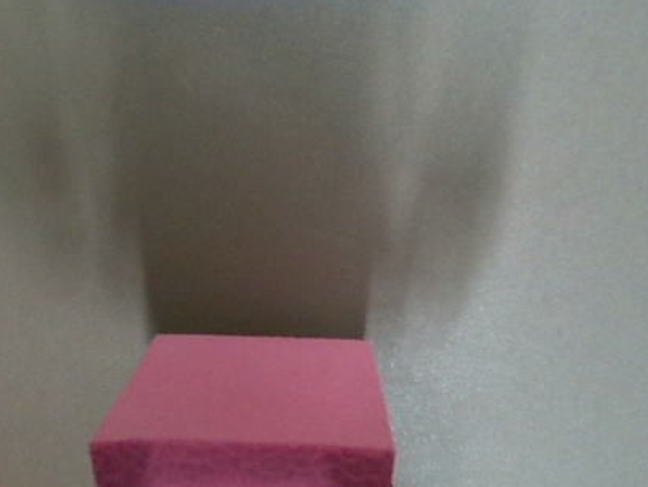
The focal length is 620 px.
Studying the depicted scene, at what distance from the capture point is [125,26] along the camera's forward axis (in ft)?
0.533

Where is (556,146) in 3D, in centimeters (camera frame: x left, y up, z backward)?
(-6.0, 2.5, -16.4)

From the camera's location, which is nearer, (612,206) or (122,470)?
(122,470)

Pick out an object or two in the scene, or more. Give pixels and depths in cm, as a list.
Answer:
- red block (244,436): 11.6 cm

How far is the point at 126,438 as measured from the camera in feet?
0.372

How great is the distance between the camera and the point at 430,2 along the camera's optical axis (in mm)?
156

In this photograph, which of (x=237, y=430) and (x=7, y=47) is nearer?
(x=237, y=430)

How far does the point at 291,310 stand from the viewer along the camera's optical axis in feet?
0.596

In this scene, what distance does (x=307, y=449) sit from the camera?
0.114 meters

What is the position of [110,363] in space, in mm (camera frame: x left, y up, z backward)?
(68, -38, -191)

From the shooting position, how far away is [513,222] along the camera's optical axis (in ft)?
0.559

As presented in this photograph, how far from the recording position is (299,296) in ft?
0.591

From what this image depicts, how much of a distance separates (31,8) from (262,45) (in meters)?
0.063

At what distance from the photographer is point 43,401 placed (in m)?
0.198

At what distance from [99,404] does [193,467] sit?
3.77 inches

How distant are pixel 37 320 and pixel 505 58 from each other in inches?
6.12

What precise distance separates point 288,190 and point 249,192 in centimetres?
1.1

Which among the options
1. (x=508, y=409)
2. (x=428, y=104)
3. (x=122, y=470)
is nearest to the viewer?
(x=122, y=470)
